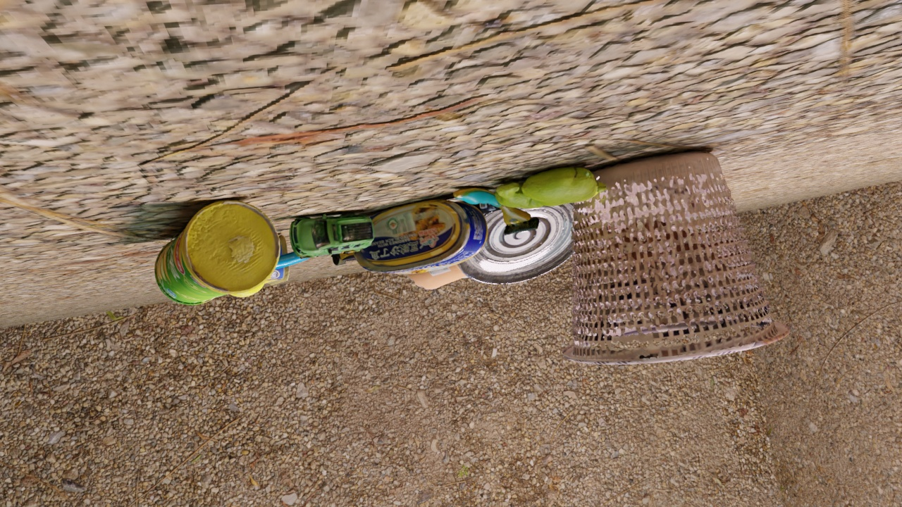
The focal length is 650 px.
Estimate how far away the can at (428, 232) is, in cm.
70.8
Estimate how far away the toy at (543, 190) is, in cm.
62.7
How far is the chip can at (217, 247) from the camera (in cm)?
57.5
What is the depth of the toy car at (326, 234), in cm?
67.0
